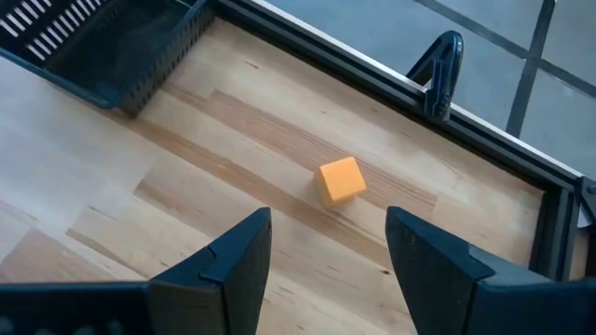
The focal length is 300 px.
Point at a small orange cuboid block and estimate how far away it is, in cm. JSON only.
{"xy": [338, 177], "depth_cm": 23.8}
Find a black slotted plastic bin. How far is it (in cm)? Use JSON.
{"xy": [106, 46], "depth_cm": 26.9}
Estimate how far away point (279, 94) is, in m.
0.286
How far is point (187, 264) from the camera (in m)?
0.066
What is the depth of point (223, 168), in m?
0.255
